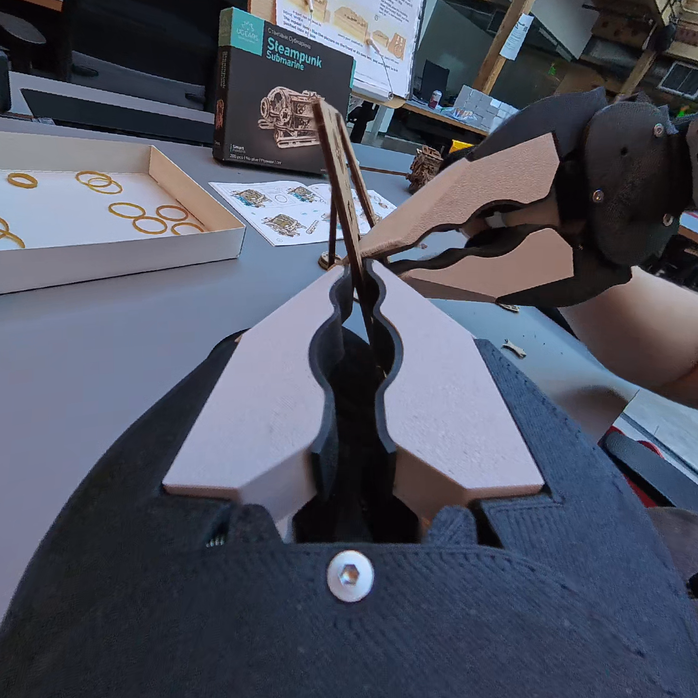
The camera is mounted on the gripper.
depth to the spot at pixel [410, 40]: 64.8 cm
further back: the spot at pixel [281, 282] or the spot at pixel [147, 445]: the spot at pixel [281, 282]
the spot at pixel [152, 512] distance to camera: 6.6 cm
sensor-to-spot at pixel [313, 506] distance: 19.3 cm
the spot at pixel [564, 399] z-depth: 37.6 cm
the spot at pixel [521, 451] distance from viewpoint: 7.1 cm
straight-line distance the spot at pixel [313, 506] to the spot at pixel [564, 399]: 28.9 cm
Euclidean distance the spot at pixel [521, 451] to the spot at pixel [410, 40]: 82.2 cm
